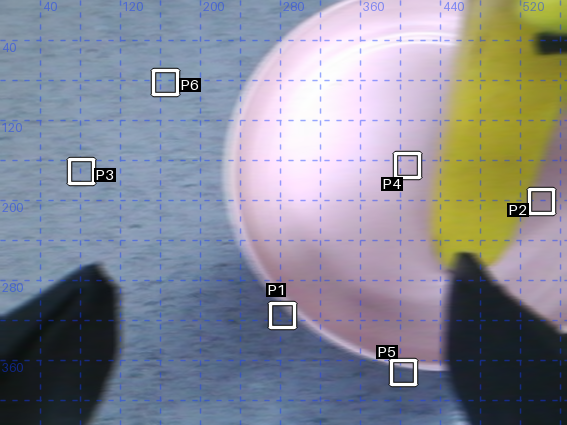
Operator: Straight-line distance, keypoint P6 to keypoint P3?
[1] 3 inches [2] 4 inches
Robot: 1
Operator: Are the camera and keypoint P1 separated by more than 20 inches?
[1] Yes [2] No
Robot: 2
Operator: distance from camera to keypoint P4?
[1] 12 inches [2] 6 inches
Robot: 1
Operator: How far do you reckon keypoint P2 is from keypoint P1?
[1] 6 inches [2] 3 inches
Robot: 1
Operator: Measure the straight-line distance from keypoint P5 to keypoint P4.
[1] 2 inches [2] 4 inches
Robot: 2
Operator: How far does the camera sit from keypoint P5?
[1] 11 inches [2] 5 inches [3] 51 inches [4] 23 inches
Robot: 1
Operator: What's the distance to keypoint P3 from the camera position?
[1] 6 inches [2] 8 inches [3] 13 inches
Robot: 3
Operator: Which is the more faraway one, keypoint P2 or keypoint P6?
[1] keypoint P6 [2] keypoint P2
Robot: 1
